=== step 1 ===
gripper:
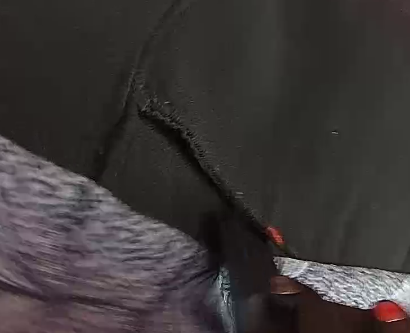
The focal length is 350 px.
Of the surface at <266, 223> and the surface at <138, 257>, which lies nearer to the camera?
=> the surface at <138, 257>
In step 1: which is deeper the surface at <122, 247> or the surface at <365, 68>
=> the surface at <365, 68>
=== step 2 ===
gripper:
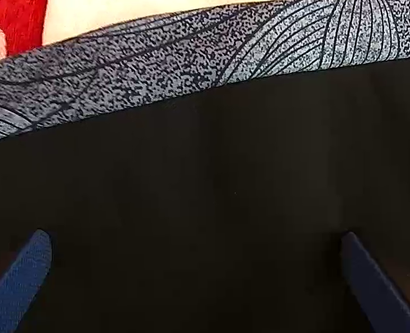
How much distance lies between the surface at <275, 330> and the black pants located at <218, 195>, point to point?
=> around 5.5 cm
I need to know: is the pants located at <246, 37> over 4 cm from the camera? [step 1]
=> yes
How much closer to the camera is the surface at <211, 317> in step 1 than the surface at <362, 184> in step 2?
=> 2.3 cm
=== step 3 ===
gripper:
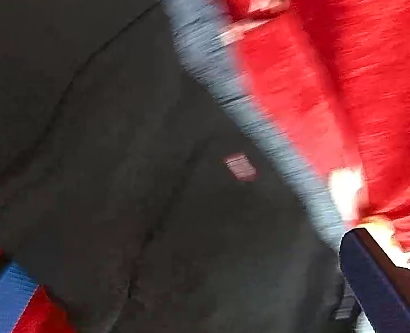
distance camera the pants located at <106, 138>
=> around 14.3 cm
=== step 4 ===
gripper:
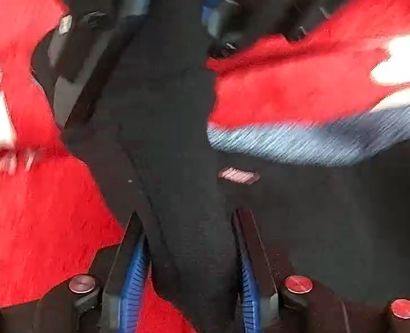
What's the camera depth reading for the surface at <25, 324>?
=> around 7.1 cm
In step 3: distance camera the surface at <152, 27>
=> around 16.4 cm
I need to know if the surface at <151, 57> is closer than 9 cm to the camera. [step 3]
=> no
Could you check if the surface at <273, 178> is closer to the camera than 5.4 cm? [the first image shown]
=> no
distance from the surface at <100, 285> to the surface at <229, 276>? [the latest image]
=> around 4.0 cm
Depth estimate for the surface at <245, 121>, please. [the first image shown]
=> around 11.2 cm
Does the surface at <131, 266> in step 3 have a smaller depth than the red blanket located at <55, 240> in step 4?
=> yes
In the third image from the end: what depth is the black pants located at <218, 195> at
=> around 12.3 cm
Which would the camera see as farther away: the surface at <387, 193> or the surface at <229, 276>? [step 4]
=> the surface at <387, 193>
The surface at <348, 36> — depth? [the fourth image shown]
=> around 28.8 cm
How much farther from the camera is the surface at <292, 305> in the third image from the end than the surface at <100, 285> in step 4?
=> 3.4 cm
